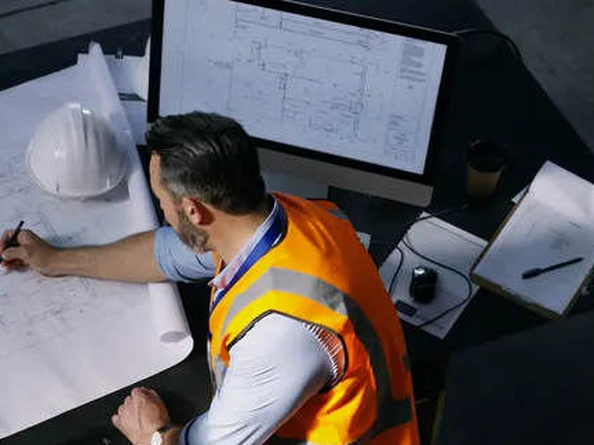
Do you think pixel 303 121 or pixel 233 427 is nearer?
pixel 233 427

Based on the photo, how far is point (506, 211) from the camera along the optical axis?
300cm

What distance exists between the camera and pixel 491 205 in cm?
300

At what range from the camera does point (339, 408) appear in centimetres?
231

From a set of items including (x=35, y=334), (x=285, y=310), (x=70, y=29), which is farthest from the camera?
(x=70, y=29)

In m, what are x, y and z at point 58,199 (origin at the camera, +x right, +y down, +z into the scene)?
(-0.52, -0.05, 2.92)

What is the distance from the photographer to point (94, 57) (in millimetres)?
3152

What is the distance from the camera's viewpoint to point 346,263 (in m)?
2.31

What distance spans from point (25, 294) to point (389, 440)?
806 millimetres

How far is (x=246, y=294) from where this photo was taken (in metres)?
2.26

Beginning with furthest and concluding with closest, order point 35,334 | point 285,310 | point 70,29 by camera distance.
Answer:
point 70,29
point 35,334
point 285,310

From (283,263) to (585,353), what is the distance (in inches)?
76.9

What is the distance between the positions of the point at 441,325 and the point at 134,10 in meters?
2.45

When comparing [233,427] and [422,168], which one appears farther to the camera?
[422,168]

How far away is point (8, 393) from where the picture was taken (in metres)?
2.55

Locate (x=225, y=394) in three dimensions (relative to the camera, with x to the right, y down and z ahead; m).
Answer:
(-0.12, 0.29, 2.30)

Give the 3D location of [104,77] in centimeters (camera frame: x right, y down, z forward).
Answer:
(-45, -34, 312)

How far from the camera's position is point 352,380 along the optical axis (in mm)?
2292

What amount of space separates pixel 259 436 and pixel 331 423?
0.13 metres

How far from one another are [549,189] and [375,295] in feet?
2.59

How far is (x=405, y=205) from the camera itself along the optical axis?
9.76 ft

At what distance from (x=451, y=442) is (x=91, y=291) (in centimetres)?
136
